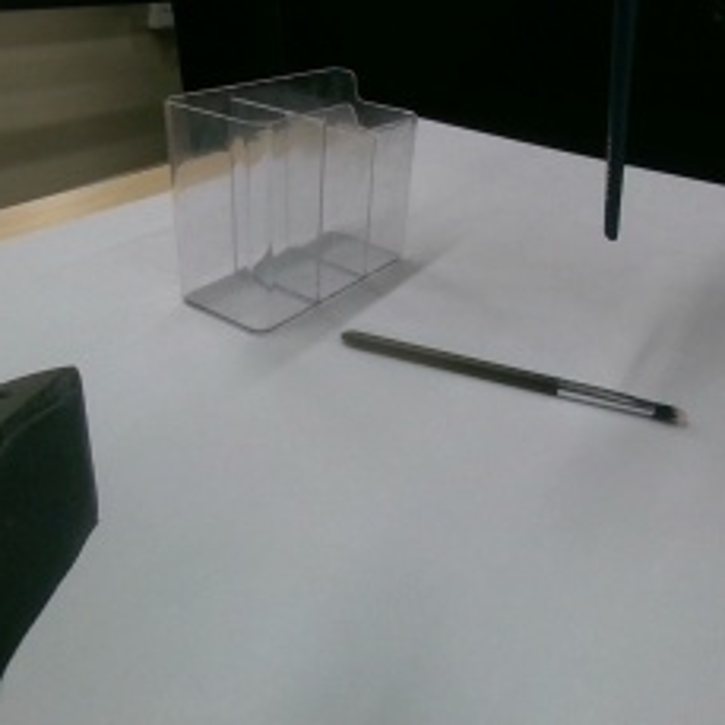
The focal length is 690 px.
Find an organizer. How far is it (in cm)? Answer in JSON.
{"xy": [289, 153], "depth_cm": 29.4}
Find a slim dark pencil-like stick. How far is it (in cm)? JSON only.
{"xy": [365, 340], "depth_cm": 32.0}
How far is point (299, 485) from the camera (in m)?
0.24
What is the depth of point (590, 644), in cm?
19.4
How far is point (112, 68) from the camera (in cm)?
158.2
